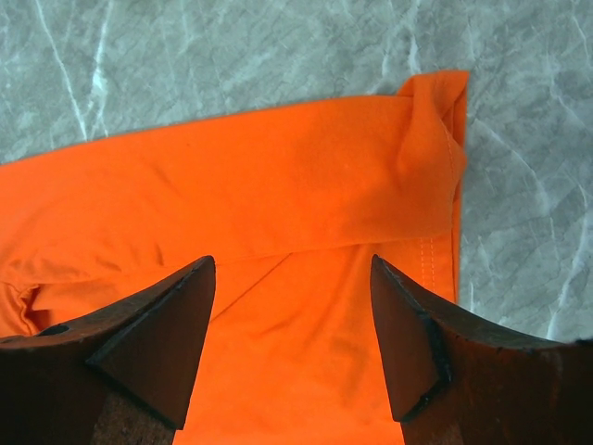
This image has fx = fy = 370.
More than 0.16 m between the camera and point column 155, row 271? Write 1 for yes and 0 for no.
1
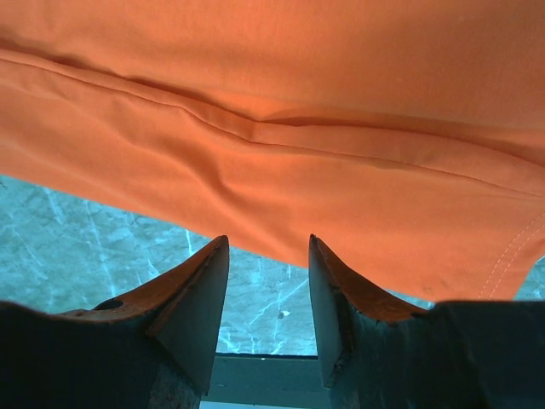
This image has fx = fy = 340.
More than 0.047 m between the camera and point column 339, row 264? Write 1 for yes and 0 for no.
1
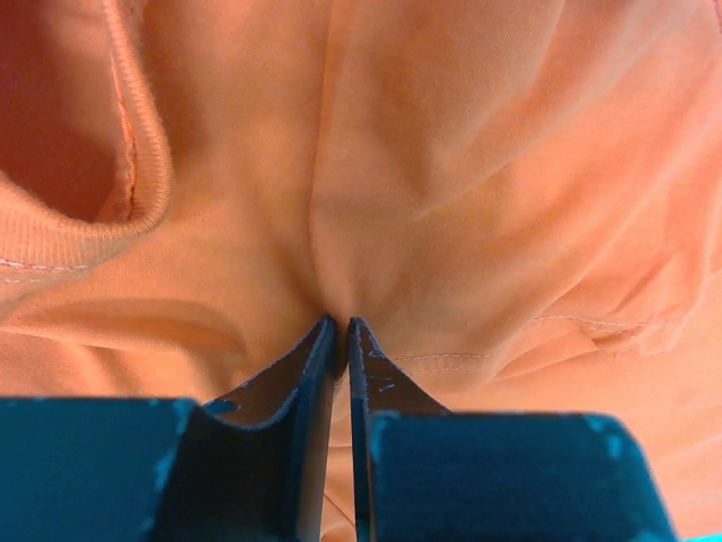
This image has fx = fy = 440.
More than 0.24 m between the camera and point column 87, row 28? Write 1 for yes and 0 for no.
0
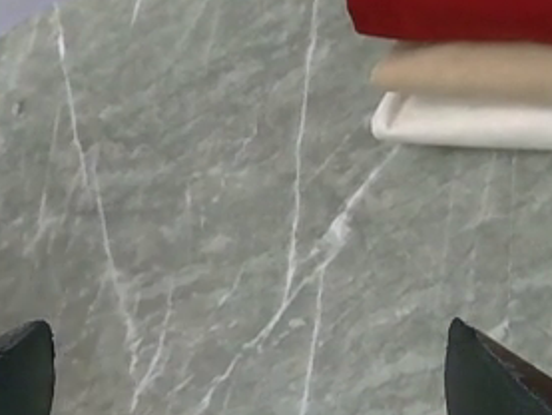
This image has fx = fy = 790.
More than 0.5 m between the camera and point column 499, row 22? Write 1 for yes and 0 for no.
0
